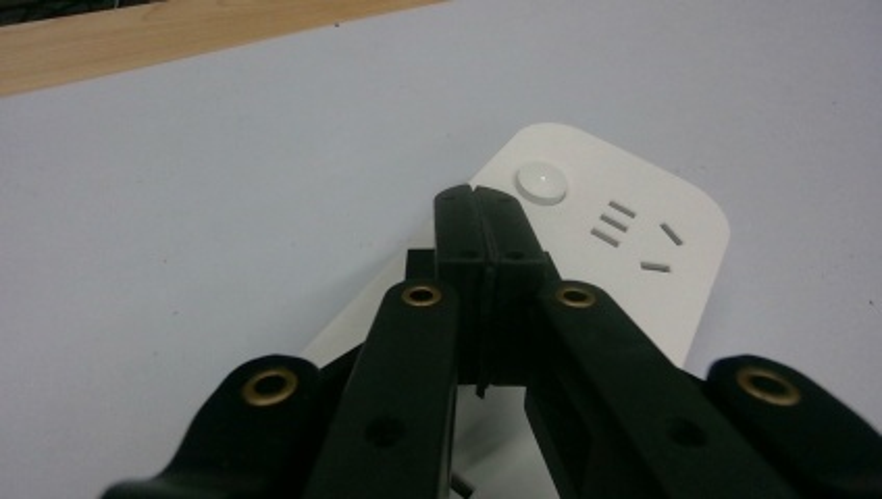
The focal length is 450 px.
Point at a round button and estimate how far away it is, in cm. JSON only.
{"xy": [541, 181], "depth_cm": 12.7}
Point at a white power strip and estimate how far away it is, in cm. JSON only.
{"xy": [666, 271], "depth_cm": 11.7}
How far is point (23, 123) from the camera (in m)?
0.17
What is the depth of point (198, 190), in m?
0.16
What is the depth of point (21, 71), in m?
0.21
